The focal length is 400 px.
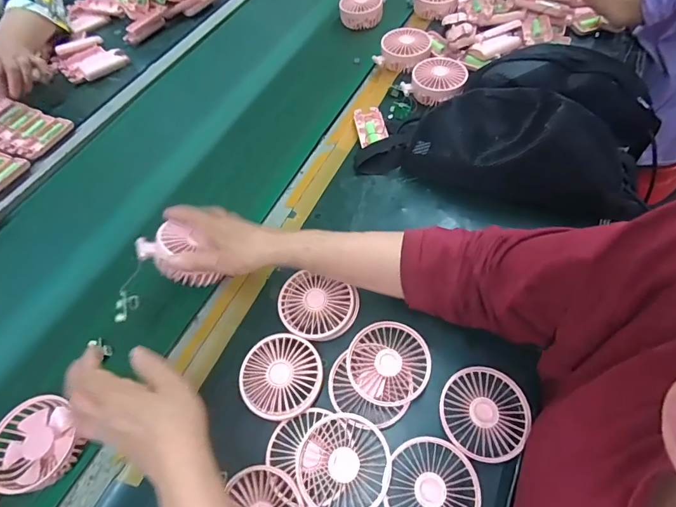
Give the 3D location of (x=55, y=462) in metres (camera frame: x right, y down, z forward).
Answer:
(-0.289, 0.214, 0.428)

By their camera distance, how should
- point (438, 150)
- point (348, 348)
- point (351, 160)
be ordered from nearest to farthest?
1. point (348, 348)
2. point (438, 150)
3. point (351, 160)

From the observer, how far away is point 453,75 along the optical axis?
0.609 meters

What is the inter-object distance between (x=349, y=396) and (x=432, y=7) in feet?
2.382

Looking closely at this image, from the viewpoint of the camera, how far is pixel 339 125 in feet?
2.126

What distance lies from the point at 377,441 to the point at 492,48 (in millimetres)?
644

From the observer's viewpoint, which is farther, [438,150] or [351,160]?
[351,160]

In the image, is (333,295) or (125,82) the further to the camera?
(125,82)

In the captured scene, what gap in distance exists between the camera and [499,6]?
2.456ft

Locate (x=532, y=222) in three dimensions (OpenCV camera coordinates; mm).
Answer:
(266, -43, 531)

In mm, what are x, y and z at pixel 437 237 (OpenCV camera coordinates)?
(104, -17, 408)

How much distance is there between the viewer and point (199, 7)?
35.52 inches

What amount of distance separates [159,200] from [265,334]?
39.5 centimetres

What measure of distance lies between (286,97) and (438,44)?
0.305 m

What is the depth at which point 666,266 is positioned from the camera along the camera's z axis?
21.5 centimetres

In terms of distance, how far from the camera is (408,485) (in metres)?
0.387

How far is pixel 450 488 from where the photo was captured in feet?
1.248

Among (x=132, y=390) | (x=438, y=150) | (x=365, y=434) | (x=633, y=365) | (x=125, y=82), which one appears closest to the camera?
(x=633, y=365)

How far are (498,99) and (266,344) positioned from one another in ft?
1.354

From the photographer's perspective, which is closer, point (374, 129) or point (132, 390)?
point (132, 390)

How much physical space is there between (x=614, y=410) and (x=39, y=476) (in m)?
0.515

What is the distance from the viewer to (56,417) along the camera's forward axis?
1.471ft

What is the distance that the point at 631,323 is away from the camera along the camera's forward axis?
0.785 ft
